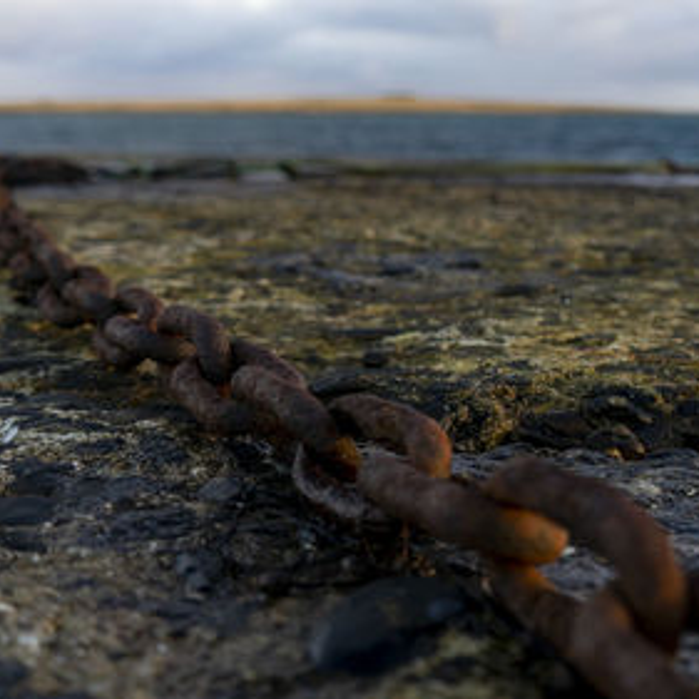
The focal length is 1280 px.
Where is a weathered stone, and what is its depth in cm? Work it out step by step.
Position in the image: (384, 623)
Opposite edges: (309, 655), (461, 590)
Size in the image = √((461 − 309)² + (655 − 590)²) = 165 px
True size ≈ 7.1 cm
Depth = focal length × true size ÷ size in the image = 1280 × 7.1 ÷ 165 = 55.1 cm
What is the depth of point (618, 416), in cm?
82.5
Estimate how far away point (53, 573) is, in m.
0.605
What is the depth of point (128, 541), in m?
0.641
